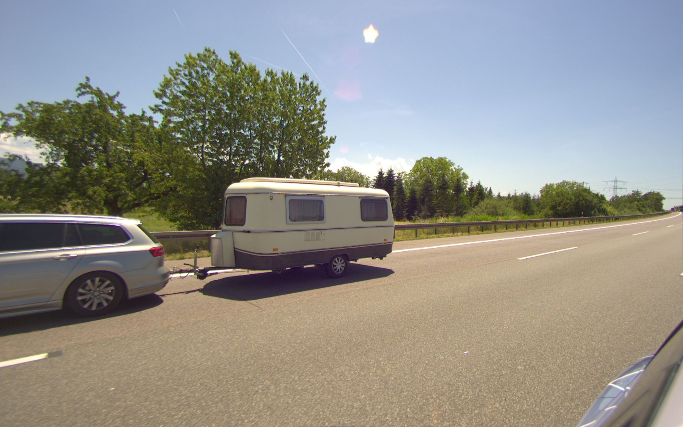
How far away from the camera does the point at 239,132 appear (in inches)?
732

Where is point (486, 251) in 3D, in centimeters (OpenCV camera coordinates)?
(549, 148, 1294)

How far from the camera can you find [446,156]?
68836mm

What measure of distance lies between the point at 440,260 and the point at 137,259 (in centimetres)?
807

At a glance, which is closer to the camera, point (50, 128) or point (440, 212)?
point (50, 128)

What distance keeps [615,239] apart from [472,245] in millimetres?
9127

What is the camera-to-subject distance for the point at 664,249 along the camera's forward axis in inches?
524

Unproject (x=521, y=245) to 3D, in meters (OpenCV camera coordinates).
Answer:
(7.90, 1.48, 15.10)

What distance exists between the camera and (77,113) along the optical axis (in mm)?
17321

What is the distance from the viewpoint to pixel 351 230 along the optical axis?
8102 mm

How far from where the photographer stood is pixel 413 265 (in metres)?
9.56

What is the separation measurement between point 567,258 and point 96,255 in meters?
12.3

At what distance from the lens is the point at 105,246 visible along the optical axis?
17.0ft

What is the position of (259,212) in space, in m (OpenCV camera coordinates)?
(-1.62, 0.05, 7.42)

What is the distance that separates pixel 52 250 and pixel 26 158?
52.7 feet

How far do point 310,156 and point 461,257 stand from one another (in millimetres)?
10544

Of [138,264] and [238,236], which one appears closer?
[138,264]

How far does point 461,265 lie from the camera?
31.5ft

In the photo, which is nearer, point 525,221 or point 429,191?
point 525,221

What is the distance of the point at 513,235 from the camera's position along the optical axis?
2089cm

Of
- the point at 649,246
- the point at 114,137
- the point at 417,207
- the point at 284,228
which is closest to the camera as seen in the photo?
the point at 284,228

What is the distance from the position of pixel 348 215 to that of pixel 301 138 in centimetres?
1362

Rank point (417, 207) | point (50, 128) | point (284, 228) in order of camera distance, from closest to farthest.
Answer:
point (284, 228) → point (50, 128) → point (417, 207)
